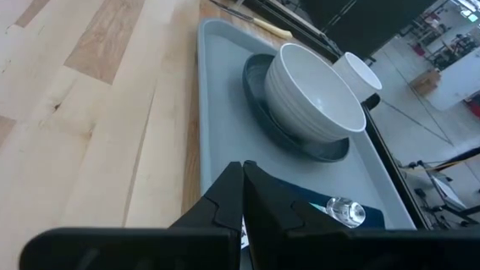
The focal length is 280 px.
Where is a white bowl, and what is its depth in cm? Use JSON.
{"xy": [317, 110], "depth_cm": 31.0}
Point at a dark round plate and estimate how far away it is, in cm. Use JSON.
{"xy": [328, 152], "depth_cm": 38.2}
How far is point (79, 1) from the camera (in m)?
0.320
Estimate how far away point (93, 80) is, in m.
0.262
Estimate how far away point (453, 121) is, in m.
4.599
